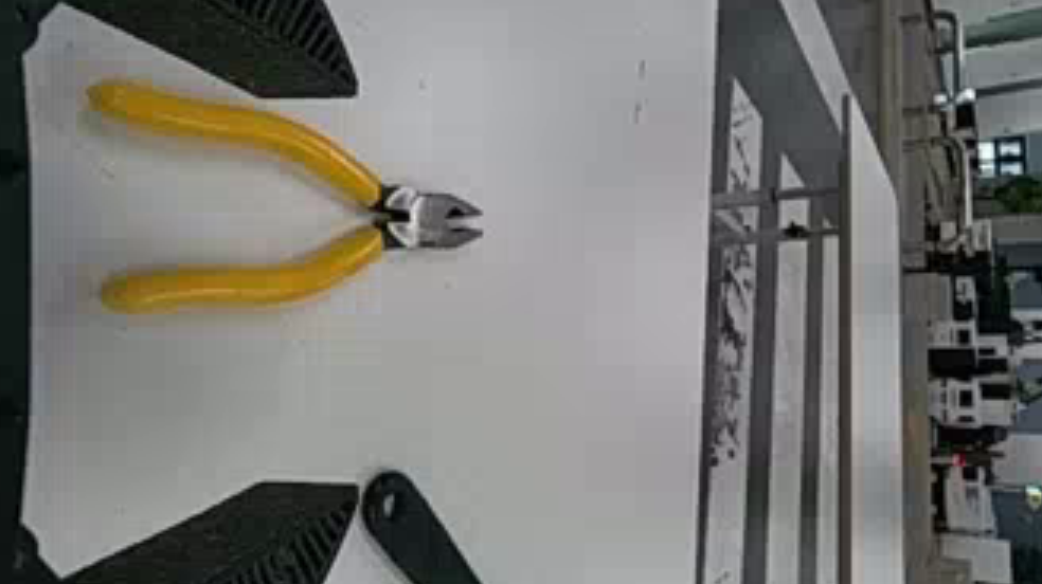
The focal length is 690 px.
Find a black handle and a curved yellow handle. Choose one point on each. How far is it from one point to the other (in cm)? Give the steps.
Black handle: pixel (401, 522), depth ~ 27.3 cm
Curved yellow handle: pixel (154, 109), depth ~ 19.6 cm
Offset in the image plane ~ 15.2 cm
Depth offset = 27.3 - 19.6 = 7.7 cm
Straight-line distance = sqrt(offset in the image plane**2 + depth offset**2) = sqrt(15.2**2 + 7.7**2) = 17.0 cm
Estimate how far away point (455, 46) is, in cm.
32.8
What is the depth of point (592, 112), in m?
0.44
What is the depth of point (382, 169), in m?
0.29
